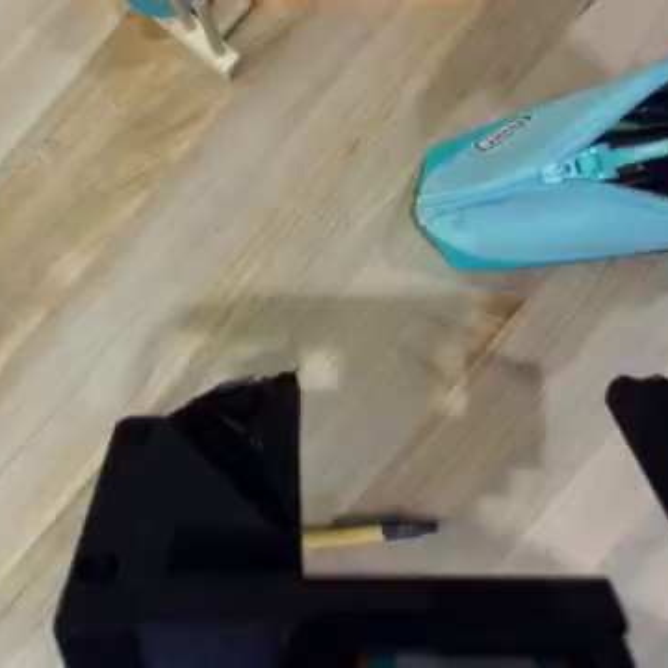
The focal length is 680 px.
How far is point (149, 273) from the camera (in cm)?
43.7
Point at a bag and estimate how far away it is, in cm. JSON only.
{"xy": [540, 195], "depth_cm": 34.2}
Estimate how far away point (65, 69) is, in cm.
44.6
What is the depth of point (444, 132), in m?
0.428
